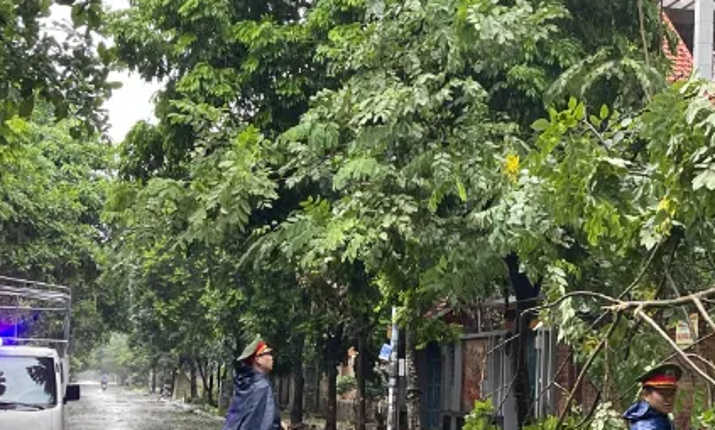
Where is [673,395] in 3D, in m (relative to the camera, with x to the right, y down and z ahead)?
(1.83, 1.04, 8.06)

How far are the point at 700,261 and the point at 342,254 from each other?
760cm

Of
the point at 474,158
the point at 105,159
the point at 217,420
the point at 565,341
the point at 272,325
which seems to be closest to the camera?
the point at 565,341

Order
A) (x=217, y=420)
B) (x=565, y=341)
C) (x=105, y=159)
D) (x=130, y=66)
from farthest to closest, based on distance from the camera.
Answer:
(x=217, y=420) > (x=105, y=159) > (x=130, y=66) > (x=565, y=341)

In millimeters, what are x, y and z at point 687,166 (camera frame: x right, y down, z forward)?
(2012, -296, 8534)

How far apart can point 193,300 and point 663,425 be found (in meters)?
49.9

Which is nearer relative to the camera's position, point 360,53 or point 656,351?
point 656,351

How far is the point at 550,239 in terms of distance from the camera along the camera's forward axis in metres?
11.5

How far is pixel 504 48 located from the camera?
52.6ft

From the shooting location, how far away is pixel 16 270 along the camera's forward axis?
43.2 m

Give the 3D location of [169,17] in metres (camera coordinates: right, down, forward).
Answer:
(-3.08, -3.24, 23.57)

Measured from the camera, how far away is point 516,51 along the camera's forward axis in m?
16.7

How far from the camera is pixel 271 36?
22428 millimetres

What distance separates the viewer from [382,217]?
16.5 metres

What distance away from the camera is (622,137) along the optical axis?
10.2m

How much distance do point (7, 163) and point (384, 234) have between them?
12.9 metres

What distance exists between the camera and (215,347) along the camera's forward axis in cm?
6799

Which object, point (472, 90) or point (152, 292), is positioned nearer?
point (472, 90)

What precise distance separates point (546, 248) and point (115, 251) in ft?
152

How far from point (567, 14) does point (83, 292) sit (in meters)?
42.4

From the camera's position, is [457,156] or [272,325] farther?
[272,325]

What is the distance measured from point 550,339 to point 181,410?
165ft

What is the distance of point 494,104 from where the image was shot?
1970 cm
